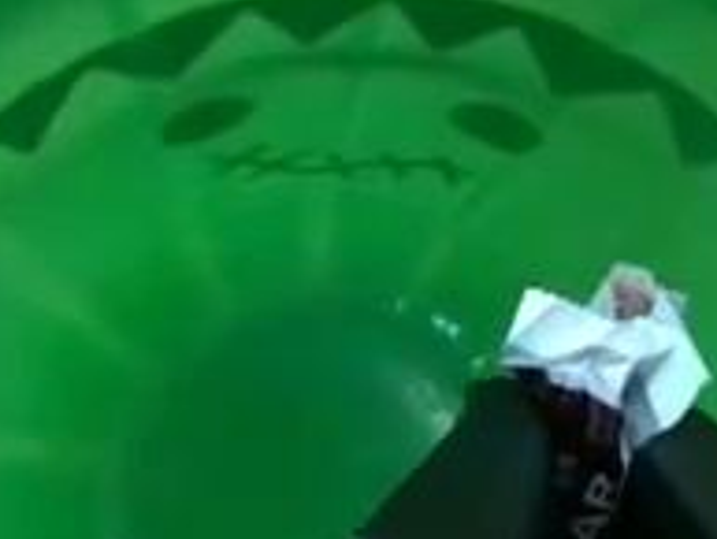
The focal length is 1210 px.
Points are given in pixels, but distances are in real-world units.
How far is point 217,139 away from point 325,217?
0.042 meters

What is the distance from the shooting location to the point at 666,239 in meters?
0.186

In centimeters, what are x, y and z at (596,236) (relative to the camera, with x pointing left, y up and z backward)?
(-4.1, 0.6, -20.2)

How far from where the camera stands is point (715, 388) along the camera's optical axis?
0.193m

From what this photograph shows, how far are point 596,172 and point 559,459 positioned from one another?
0.325ft

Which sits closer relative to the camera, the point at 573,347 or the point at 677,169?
the point at 573,347

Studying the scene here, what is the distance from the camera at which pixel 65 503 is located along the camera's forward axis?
227 millimetres

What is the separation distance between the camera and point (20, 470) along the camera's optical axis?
0.217 metres

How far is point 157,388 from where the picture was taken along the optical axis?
245mm

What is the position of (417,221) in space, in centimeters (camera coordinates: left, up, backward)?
(-1.2, 0.9, -22.9)

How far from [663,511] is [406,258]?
15.9 cm

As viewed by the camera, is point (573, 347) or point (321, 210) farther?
point (321, 210)

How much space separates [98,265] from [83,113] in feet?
0.165

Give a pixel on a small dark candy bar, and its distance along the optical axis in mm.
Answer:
(596, 373), 97 mm

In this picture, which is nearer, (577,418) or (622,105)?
(577,418)

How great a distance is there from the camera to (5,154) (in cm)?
15.7

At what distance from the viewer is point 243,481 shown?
24.8 centimetres

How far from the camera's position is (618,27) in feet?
0.503
